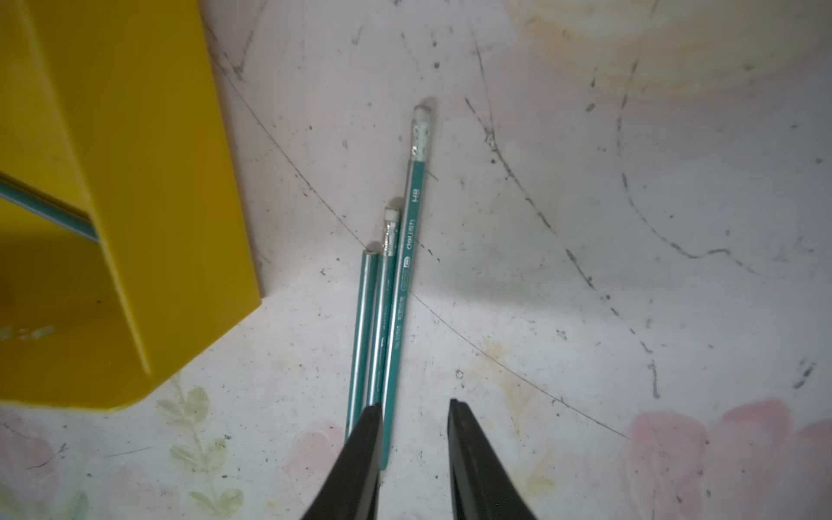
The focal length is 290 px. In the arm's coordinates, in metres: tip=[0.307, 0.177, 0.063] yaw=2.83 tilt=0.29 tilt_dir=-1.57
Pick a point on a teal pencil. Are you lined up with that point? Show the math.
Teal pencil: at (420, 138)
Spot straight below the gripper: (423, 344)
Gap right in the image ≈ -0.001 m
Gap up in the image ≈ 0.089 m
Image right, in the arm's axes = (cos(yaw), sin(yaw)) = (cos(2.83), sin(2.83)) = (-0.952, 0.307)
Image up, in the arm's axes = (-sin(yaw), cos(yaw)) = (-0.307, -0.952)
Move = gap right · image right + gap up · image up = -0.001 · (-0.952, 0.307) + 0.089 · (-0.307, -0.952) = (-0.026, -0.085) m
Target = tip + move = (0.307, 0.177) + (-0.026, -0.085) = (0.281, 0.092) m
Length of the move = √((-0.026)² + (-0.085)²) = 0.089 m
Lined up (within 0.02 m)? 0.089 ≥ 0.02, so no
